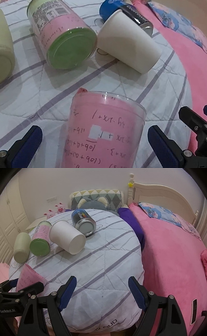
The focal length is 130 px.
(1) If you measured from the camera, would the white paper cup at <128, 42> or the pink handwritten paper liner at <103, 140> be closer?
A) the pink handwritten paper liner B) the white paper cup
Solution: A)
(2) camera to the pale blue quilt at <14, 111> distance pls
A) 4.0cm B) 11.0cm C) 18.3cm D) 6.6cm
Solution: B)
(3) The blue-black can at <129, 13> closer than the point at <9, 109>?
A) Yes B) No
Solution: B)
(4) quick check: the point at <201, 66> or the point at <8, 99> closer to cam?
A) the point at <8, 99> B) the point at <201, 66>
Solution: A)
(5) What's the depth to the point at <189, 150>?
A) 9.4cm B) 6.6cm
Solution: B)
